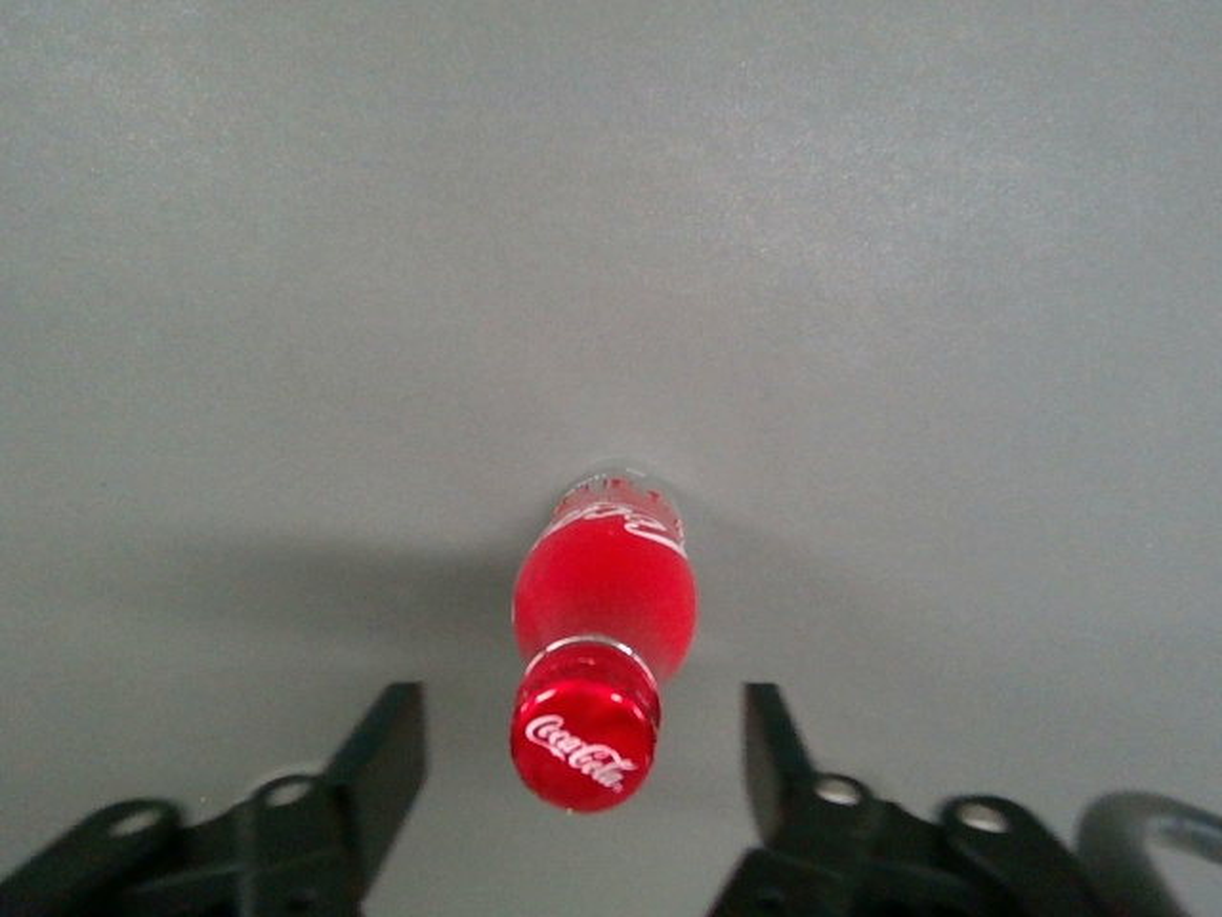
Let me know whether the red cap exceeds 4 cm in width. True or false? False.
